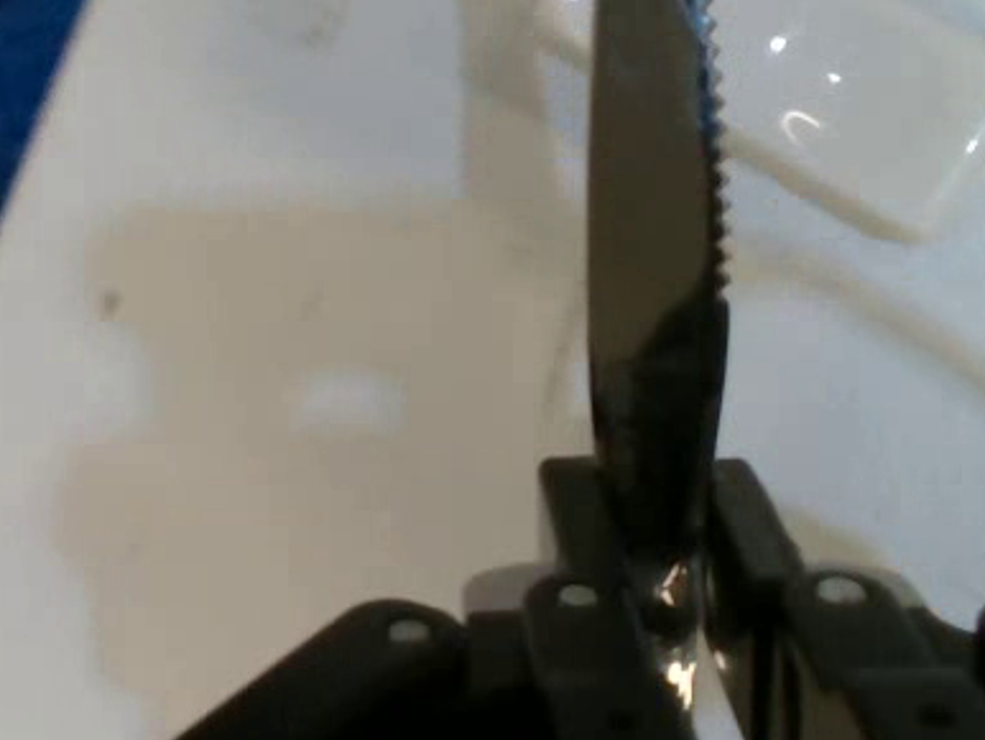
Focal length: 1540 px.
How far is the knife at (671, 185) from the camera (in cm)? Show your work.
Physical span: about 1.4 cm
Edge pixels: (588, 185), (720, 185)
Span in the image = 720 - 588 = 132 px
Distance = focal length * physical span / span in the image = 1540 * 1.4 / 132 = 16.3 cm
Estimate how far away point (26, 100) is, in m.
0.512
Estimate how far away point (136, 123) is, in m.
0.292
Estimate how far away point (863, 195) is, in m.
0.251
